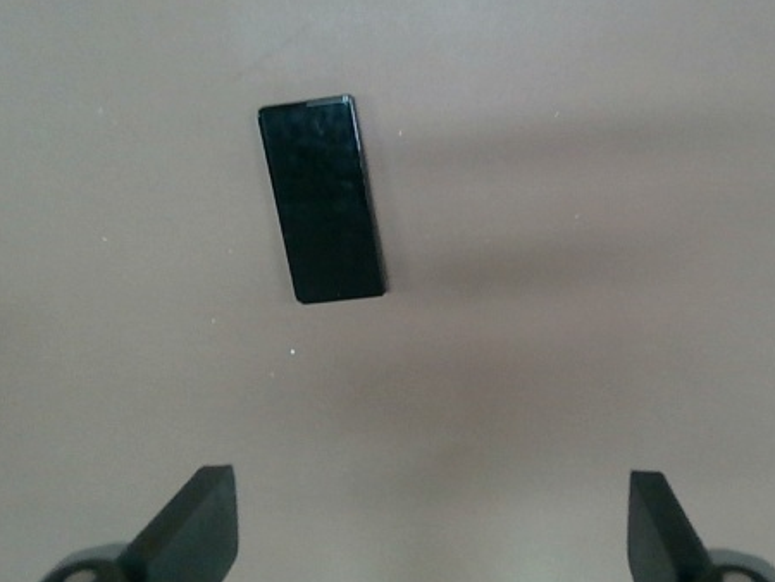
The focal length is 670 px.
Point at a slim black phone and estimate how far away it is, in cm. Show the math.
Pixel: (312, 136)
Endpoints: (304, 101), (340, 300)
Apparent size = sqrt((340 - 304)^2 + (300 - 101)^2) = 202 px
Actual size: about 15.5 cm
Distance from the camera = focal length * actual size / apparent size = 670 * 15.5 / 202 = 51.4 cm
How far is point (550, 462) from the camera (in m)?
0.586
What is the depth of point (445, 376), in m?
0.561
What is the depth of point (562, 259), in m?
0.529
